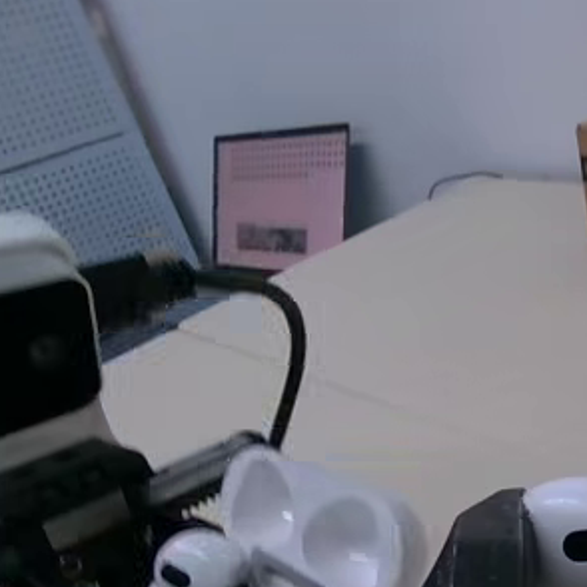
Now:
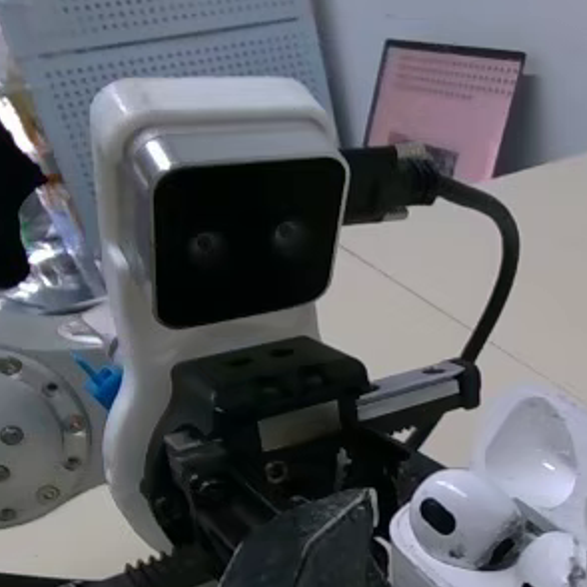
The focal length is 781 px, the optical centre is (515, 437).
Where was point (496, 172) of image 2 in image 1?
[344, 237]
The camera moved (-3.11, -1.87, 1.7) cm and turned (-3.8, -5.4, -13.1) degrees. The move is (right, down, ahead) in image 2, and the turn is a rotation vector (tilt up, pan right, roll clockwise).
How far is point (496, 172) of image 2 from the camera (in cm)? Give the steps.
Same point in image 1: (344, 237)
Lens distortion: small
Without the rotation = (344, 237) rotated by (3.8, 5.4, 13.1) degrees = (472, 159)
Disparity in x = 472 − 496 = -24 px
Pixels from centre = 472 − 515 = -43 px
Depth = (focal length × move right − pixels from centre × move ahead) / disparity = (781 × (-3.11) − (-43) × 1.7) / (-24) = (-2428.91 − (-73.1)) / (-24) = -2355.81 / (-24) = 98.2 cm
